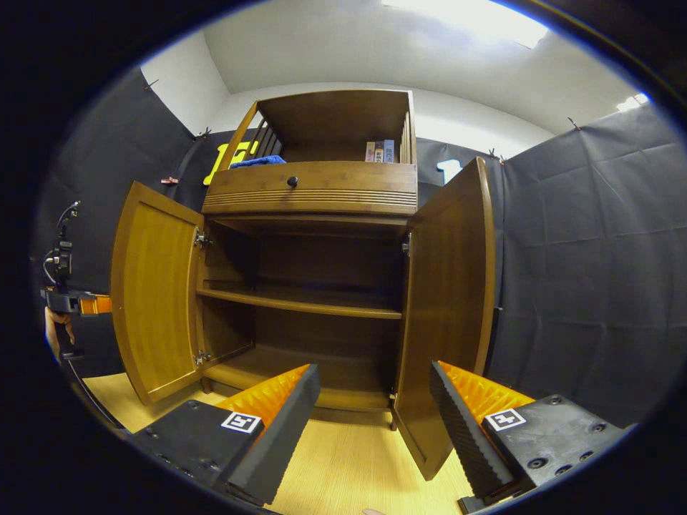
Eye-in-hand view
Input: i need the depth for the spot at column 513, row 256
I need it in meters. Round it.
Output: Estimated at 0.95 meters.
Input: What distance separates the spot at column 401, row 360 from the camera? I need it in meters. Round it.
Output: Approximately 0.43 meters.
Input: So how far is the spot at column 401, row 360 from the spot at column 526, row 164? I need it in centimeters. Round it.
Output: Best guess: 130 centimeters.
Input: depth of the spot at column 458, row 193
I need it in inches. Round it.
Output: Roughly 10 inches.
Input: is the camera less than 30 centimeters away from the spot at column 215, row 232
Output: no
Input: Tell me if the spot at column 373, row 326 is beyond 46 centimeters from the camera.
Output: yes
